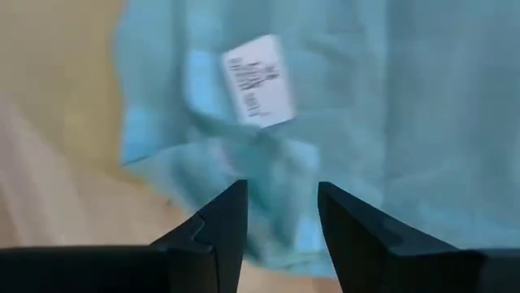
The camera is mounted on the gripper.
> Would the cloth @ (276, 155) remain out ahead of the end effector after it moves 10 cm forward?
Nope.
